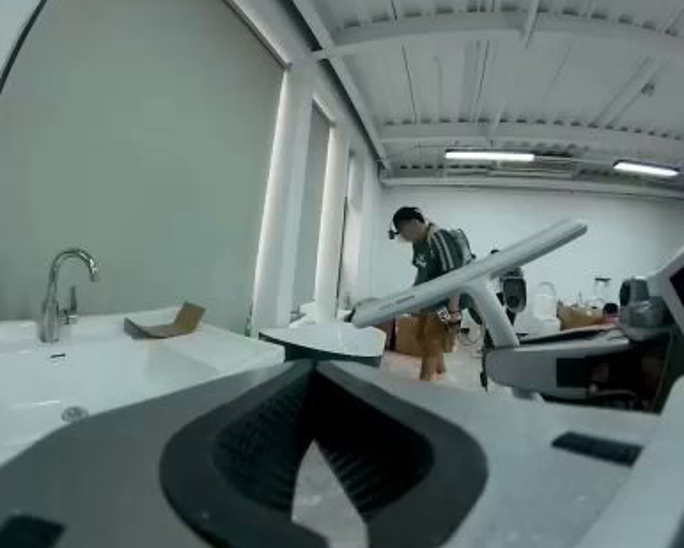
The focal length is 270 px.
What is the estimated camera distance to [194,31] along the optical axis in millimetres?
880

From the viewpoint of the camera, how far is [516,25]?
1.187 metres

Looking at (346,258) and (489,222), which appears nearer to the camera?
(346,258)

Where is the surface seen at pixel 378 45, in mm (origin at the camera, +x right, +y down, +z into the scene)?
(313, -1689, 1568)

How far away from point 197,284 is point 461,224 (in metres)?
3.910

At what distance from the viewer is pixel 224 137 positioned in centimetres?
128.6

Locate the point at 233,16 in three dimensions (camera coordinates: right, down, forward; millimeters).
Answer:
(-625, -1517, 1070)

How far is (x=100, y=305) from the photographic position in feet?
2.634

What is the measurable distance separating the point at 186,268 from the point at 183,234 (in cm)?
17.5

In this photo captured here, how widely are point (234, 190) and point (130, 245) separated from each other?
2.375 feet

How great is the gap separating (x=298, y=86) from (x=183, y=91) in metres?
1.009

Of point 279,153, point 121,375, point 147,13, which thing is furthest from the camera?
point 279,153

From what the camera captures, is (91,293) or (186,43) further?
(186,43)

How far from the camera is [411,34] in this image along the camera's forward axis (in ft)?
4.716

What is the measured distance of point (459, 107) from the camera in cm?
261.2

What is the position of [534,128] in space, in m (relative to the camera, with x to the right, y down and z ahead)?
(2.457, -1.717, 2.684)

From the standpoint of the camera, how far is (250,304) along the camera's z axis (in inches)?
71.07

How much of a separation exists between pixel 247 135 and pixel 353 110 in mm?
1803

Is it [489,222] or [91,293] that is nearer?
[91,293]

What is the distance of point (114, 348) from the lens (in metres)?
0.612

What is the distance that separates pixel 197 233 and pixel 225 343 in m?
0.712

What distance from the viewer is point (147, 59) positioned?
731 mm

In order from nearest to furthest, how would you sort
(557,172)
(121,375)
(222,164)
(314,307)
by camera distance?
(121,375), (222,164), (314,307), (557,172)
